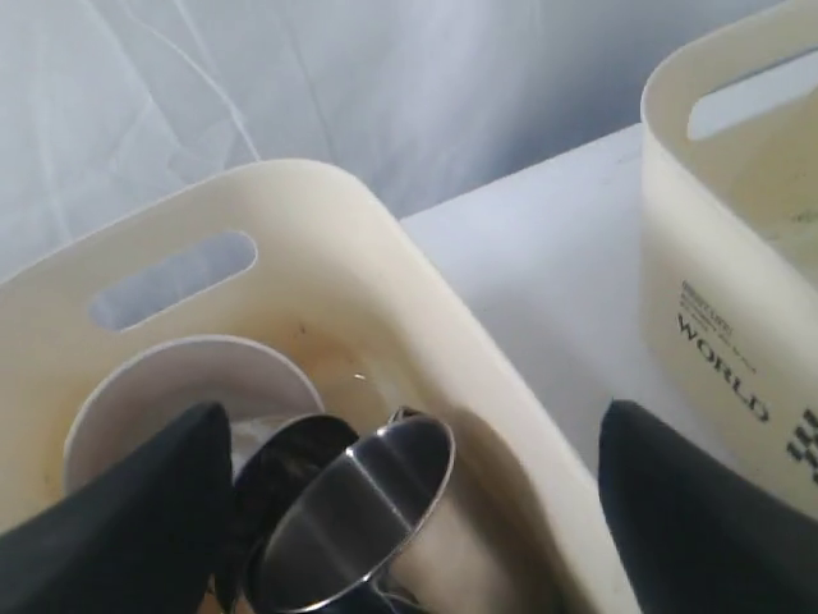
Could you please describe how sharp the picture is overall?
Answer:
Rather soft and slightly blurry.
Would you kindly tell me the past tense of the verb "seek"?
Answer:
It is "sought".
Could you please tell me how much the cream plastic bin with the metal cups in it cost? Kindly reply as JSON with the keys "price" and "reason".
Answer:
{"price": null, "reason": "The photo can't show what the bin cost."}
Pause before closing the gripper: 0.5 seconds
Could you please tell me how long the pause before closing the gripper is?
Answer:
The pause before closing the gripper is 0.5 seconds.
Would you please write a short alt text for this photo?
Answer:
Dark gripper fingers reach over a cream plastic bin holding shiny metal and pale cups, with a second bin nearby.
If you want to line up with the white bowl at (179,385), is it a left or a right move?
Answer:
left
